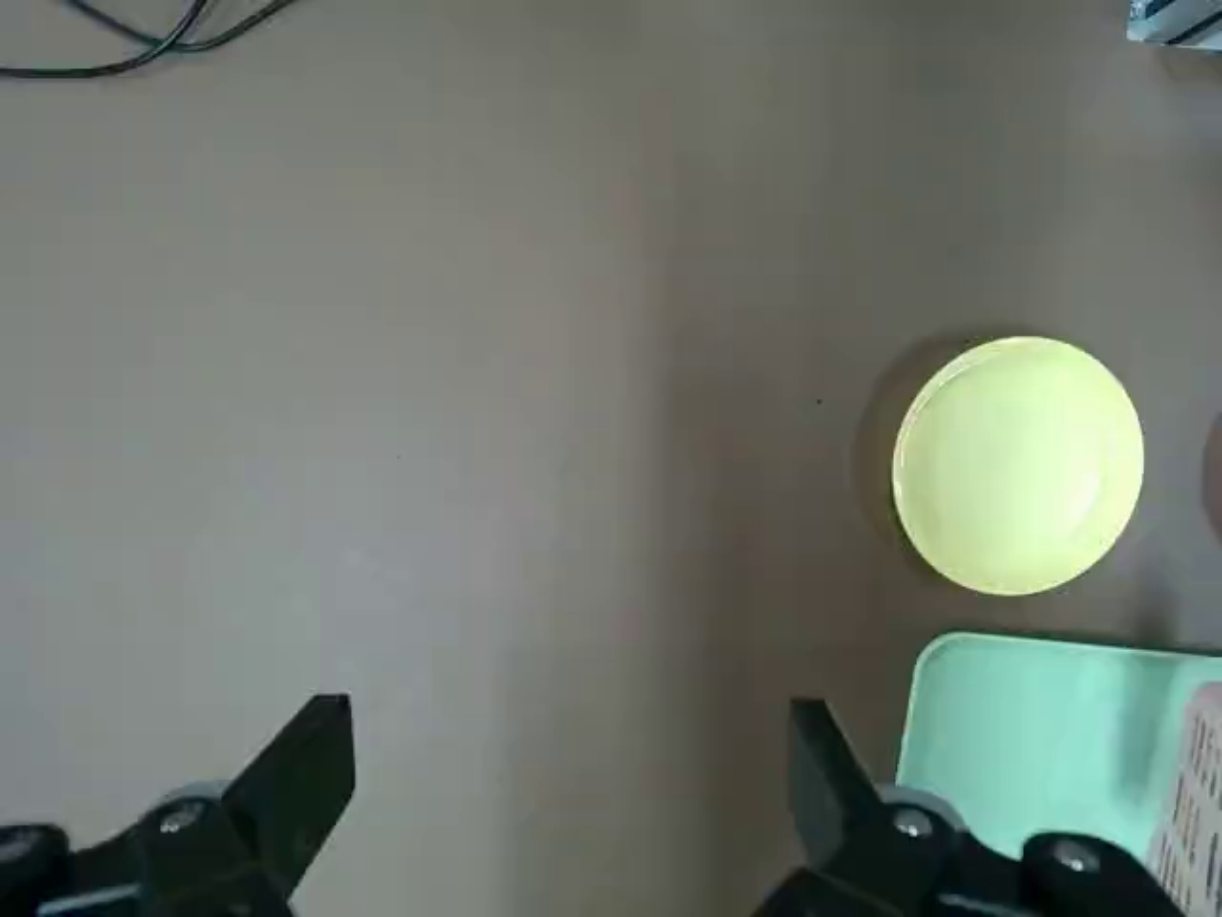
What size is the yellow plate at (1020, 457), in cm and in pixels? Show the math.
Physical size ≈ 18.5 cm
Edges: (925, 559), (1110, 374)
Apparent size = √((1110 - 925)² + (559 - 374)²) = 262 px
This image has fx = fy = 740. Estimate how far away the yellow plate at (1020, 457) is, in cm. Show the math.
Depth = focal length × physical size / apparent size = 740 × 18.5 / 262 = 52.3 cm
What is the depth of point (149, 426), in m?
0.51
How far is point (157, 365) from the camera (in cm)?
50.6
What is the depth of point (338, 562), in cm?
52.6
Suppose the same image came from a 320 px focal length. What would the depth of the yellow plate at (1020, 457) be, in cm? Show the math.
Depth = focal length × physical size / apparent size = 320 × 18.5 / 262 = 22.6 cm
